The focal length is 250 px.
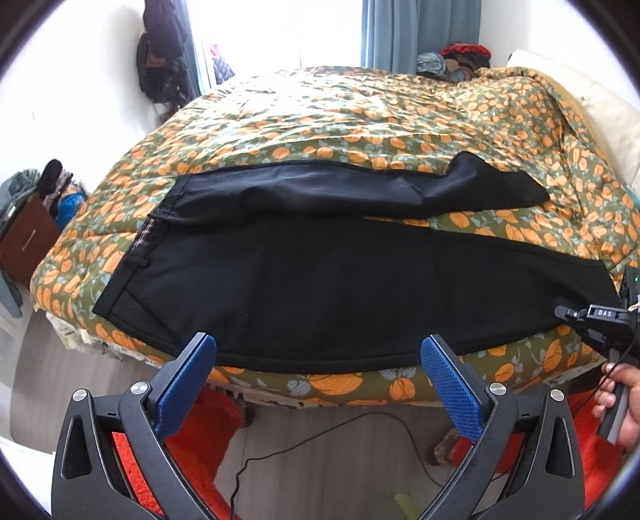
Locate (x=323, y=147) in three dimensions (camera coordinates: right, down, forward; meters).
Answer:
(0.013, -0.257, 0.499)

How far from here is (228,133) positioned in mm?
600

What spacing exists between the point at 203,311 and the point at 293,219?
0.166 meters

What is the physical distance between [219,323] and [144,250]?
19.7 cm

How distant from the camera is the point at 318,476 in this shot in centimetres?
48.3

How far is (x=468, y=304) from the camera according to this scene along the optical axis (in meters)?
0.257

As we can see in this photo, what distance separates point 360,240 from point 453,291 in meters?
0.136

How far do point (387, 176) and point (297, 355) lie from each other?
371 mm

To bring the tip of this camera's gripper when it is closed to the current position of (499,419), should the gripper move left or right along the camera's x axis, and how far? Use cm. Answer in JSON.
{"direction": "right", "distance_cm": 5.5}

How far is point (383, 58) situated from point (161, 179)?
2.201 m

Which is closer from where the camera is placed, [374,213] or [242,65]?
[374,213]

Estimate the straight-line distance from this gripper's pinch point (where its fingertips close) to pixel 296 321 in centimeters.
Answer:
12.3

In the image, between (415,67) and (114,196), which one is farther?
(415,67)

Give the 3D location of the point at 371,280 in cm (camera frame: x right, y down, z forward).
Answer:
(6.2, 1.8, 28.1)

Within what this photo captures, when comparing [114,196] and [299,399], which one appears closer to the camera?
[299,399]

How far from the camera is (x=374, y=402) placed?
0.233 metres

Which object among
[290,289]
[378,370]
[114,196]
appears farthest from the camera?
[114,196]

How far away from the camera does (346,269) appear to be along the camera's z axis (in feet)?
0.944

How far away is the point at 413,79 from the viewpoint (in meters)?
1.174

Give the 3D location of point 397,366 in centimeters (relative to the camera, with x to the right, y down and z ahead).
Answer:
(8.3, 10.4, 22.9)

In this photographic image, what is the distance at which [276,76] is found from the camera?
1.178 m

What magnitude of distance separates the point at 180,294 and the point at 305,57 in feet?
9.105

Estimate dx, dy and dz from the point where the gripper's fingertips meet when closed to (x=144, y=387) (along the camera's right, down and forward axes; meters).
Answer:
(-0.060, 0.008, -0.068)

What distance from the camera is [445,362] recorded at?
0.276ft

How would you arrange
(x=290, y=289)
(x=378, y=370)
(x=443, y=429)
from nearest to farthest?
(x=378, y=370) < (x=290, y=289) < (x=443, y=429)

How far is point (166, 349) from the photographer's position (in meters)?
0.222

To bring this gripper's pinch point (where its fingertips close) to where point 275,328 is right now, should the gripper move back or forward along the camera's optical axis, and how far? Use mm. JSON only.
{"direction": "forward", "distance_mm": 114}
